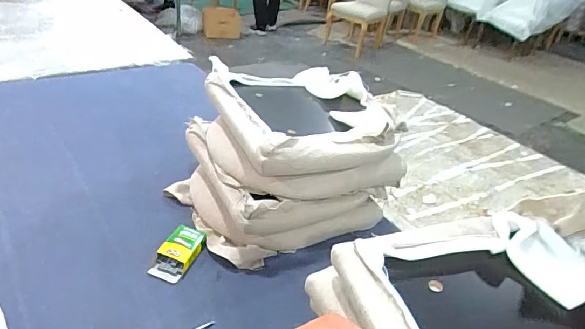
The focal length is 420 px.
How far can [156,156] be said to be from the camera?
4.329 ft

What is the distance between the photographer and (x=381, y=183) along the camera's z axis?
1.112 metres

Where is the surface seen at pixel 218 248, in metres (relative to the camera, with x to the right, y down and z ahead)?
(-0.179, 0.203, 0.983)

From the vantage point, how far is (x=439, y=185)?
2828 mm

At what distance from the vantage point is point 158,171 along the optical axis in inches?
49.29

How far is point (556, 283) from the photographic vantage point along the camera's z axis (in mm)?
700

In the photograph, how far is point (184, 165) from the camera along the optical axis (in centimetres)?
126.1

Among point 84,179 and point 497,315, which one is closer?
point 497,315

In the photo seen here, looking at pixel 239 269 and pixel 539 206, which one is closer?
pixel 539 206

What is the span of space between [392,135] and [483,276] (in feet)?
1.480

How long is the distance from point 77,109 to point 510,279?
1562 mm

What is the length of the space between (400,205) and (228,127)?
1806 millimetres

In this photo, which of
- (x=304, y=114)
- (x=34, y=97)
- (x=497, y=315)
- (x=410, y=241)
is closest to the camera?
(x=497, y=315)

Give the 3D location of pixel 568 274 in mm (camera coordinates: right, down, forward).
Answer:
(437, 177, 701)

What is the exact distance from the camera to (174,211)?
1.112 m

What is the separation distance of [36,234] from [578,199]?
3.689 feet

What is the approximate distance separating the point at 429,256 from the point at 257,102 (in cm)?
67.8

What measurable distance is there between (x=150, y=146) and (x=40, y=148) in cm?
39.0

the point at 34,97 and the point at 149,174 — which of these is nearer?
the point at 149,174

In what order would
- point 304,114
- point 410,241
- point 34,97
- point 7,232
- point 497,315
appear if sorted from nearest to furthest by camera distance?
point 497,315
point 410,241
point 7,232
point 304,114
point 34,97

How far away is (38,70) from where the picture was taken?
1816mm

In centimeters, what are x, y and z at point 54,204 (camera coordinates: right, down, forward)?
(-65.5, 10.8, 108.5)

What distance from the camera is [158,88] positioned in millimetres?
1632
